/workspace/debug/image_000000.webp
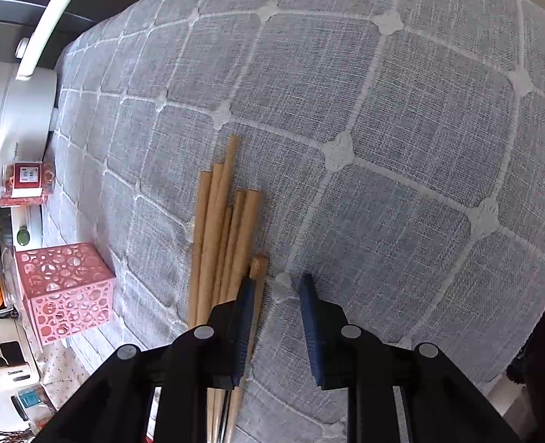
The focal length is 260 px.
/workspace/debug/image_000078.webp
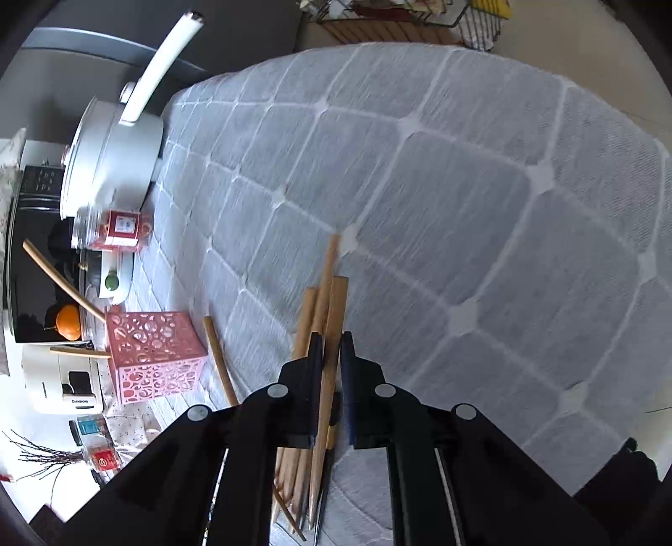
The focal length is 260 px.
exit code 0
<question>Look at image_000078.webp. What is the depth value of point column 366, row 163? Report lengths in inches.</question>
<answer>Point column 366, row 163 appears at a camera distance of 5.0 inches.</answer>
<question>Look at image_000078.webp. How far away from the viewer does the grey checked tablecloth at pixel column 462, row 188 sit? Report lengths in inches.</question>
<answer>From the lens, the grey checked tablecloth at pixel column 462, row 188 is about 3.8 inches away.</answer>
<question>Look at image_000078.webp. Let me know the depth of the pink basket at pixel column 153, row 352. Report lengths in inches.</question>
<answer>The pink basket at pixel column 153, row 352 appears at a camera distance of 7.2 inches.</answer>
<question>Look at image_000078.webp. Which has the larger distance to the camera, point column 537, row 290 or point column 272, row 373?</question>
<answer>When point column 537, row 290 and point column 272, row 373 are compared by camera distance, the farther is point column 272, row 373.</answer>
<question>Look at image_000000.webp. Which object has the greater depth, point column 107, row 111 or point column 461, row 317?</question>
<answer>Measured from the camera, the farther of point column 107, row 111 and point column 461, row 317 is point column 107, row 111.</answer>
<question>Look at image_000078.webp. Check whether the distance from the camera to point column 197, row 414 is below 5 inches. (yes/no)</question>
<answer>Yes.</answer>
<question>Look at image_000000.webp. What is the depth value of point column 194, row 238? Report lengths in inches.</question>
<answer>Point column 194, row 238 lies at roughly 5.5 inches from the camera.</answer>
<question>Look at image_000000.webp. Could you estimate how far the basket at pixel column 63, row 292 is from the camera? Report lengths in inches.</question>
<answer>The basket at pixel column 63, row 292 has a depth from the camera of 6.1 inches.</answer>
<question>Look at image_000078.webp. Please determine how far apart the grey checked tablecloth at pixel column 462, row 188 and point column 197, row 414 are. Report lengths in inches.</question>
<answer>The vector from the grey checked tablecloth at pixel column 462, row 188 to point column 197, row 414 has a length of 5.2 inches.</answer>
